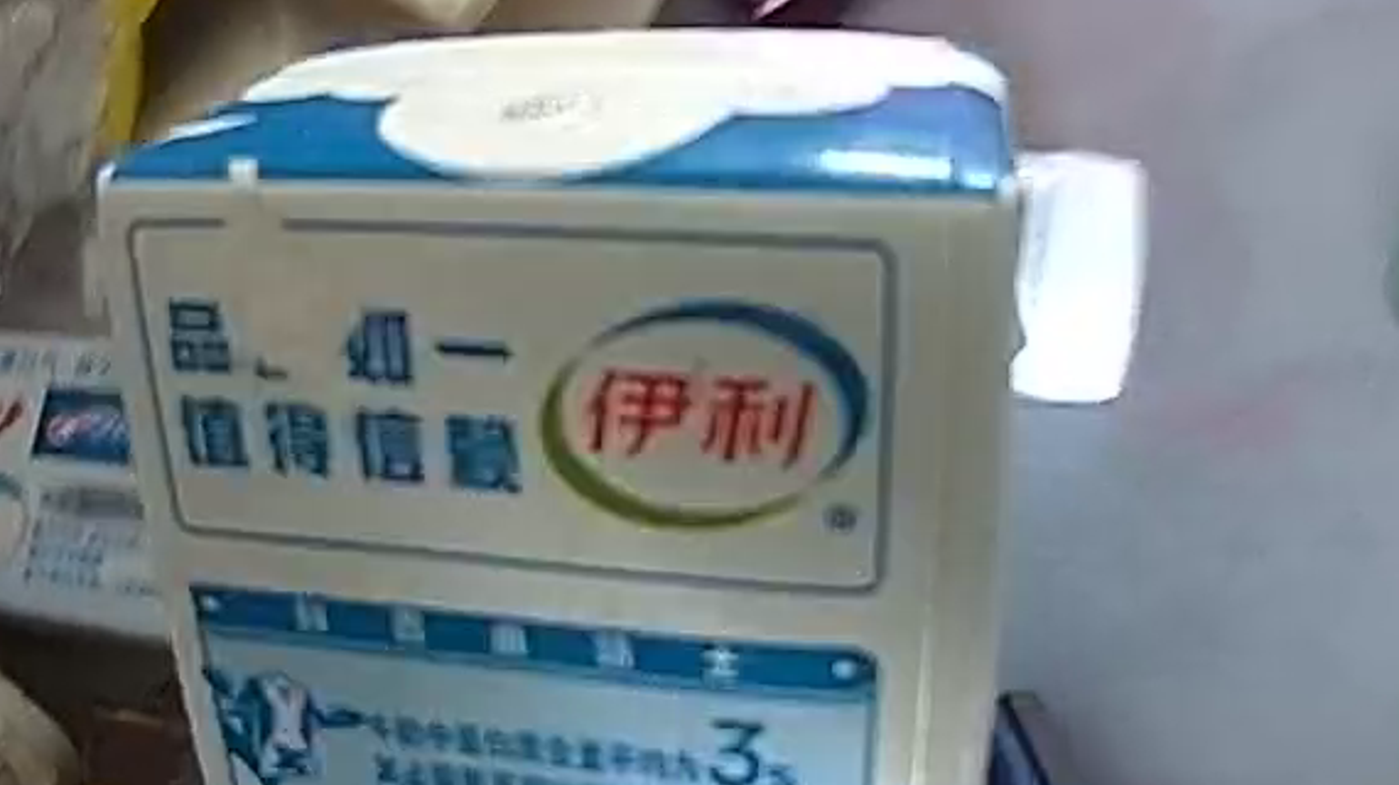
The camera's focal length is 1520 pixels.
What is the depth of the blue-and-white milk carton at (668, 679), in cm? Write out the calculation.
Actual size ≈ 5.0 cm
Edge pixels: (154, 565), (992, 752)
Apparent size = √((992 − 154)² + (752 − 565)²) = 859 px
Depth = focal length × actual size / apparent size = 1520 × 5.0 / 859 = 8.8 cm
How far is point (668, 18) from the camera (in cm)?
24.2
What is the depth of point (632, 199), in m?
0.07
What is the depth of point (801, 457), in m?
0.07
